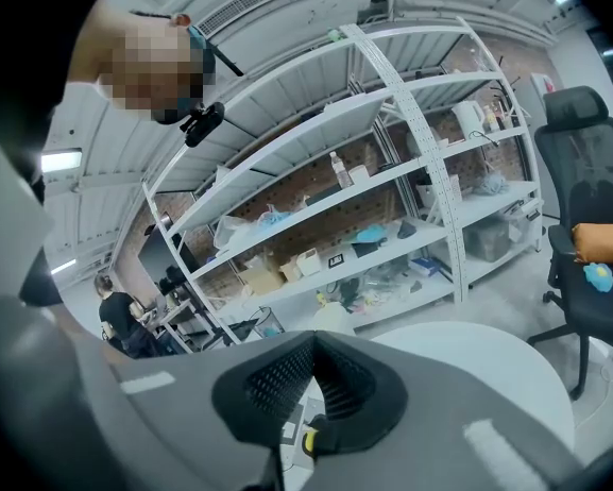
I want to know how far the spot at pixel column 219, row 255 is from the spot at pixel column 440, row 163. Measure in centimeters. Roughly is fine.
Looks like 160 cm.
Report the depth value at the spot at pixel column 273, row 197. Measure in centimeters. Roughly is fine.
It's about 152 cm away.
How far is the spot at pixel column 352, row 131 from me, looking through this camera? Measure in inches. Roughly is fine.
41 in from the camera.
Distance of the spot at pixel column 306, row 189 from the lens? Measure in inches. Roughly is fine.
Close to 57 in.
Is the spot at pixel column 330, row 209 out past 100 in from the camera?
no
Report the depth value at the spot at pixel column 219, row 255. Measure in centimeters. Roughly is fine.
Close to 122 cm.
